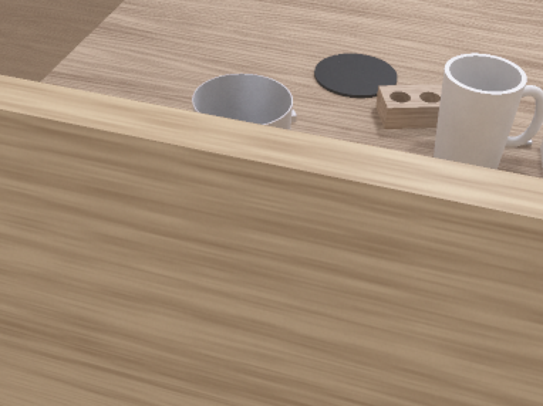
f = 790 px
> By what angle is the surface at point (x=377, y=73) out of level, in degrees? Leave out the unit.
0
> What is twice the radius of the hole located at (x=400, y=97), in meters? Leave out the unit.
0.022
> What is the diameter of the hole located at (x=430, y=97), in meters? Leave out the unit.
0.022
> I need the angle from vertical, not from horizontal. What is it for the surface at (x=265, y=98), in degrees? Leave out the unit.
2
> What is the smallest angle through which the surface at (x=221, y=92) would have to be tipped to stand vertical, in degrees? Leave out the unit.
2
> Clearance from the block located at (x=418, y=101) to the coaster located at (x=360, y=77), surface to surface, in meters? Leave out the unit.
0.018
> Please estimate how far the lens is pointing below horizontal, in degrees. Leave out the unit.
40
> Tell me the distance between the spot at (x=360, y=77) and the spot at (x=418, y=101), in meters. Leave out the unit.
0.101
